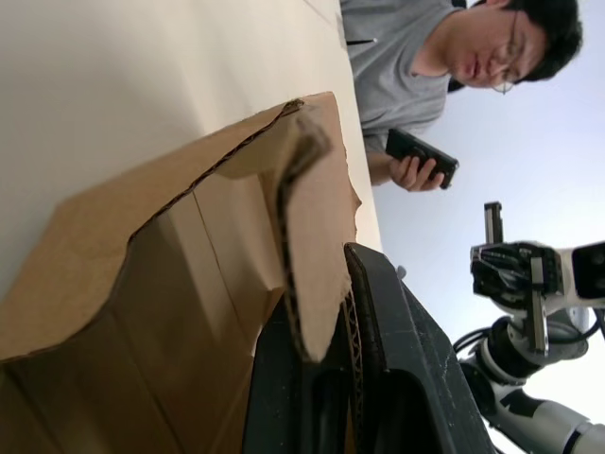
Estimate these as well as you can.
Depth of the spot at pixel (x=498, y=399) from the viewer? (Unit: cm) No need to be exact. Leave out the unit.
42
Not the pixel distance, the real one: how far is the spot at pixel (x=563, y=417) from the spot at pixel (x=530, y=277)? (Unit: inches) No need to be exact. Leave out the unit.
9
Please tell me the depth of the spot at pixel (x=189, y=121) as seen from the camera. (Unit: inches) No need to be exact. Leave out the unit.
6
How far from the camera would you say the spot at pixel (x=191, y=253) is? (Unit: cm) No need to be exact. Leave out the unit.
13
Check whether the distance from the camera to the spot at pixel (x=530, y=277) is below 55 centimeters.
Yes.
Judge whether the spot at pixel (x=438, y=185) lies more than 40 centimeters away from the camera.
Yes.
